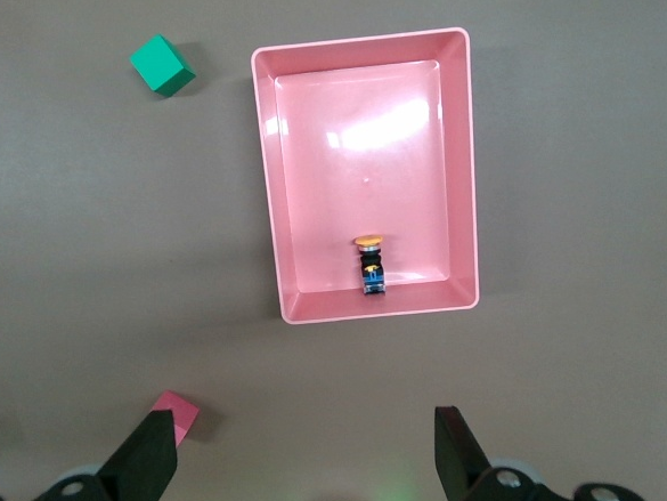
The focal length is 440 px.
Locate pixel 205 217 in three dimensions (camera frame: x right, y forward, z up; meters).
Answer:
(-0.179, 0.620, 0.046)

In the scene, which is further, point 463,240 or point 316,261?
point 316,261

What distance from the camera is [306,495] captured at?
2.302 feet

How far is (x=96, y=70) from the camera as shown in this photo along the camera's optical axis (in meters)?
0.583

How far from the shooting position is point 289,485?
2.292 ft

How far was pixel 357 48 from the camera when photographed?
0.513m

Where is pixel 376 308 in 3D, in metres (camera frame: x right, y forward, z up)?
(0.055, 0.557, -0.073)

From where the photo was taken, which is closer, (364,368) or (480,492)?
(480,492)

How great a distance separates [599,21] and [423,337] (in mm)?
480

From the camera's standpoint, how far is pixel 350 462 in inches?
27.14

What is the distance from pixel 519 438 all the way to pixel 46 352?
73.6 centimetres

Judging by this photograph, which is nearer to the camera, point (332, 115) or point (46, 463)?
point (332, 115)

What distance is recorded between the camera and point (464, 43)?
482 millimetres

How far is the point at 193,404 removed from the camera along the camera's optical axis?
2.209 feet

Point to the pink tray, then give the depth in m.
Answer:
(460, 171), 0.543 m

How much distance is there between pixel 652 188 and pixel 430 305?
1.172 feet

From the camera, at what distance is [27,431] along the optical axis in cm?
68.7

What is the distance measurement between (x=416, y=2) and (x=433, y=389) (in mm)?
539
